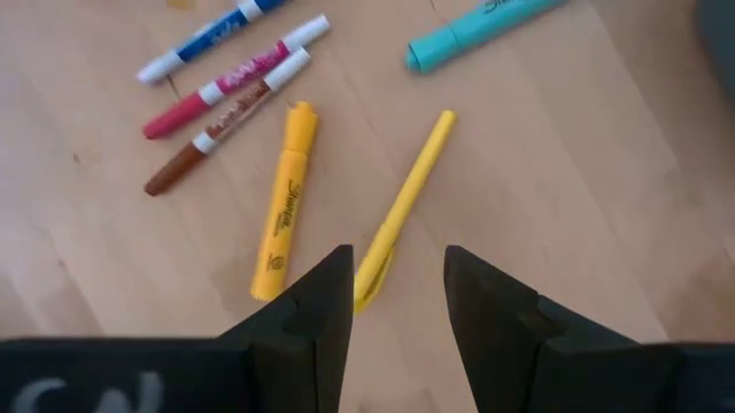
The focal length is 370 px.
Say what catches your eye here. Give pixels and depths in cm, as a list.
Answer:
- brown marker (224, 121): 22.6 cm
- fat yellow marker (283, 218): 22.0 cm
- thin yellow marker (401, 212): 21.8 cm
- teal marker (477, 28): 19.8 cm
- blue marker (207, 41): 22.6 cm
- pink marker (236, 78): 22.3 cm

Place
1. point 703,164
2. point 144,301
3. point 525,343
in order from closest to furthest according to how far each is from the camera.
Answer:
1. point 525,343
2. point 703,164
3. point 144,301

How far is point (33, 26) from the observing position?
0.818ft

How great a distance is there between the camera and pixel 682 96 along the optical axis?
0.657 ft

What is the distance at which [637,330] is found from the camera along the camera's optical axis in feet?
0.699

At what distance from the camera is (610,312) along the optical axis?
0.214 metres

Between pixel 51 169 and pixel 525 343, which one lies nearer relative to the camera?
pixel 525 343

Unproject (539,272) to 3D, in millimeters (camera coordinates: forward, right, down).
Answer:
(218, 102, 39)

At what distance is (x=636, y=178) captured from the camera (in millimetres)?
207

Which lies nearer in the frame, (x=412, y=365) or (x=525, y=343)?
(x=525, y=343)

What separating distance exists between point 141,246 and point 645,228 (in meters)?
0.314

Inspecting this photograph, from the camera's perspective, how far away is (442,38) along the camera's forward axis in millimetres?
201

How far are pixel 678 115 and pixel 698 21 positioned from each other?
48 millimetres

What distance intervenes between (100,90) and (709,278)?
1.278ft

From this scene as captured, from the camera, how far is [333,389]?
7.4 cm

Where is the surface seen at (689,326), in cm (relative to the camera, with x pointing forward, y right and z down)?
(20.9, 18.4, 6.9)

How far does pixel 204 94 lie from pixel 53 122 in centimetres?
12.0

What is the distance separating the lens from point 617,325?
0.704 ft
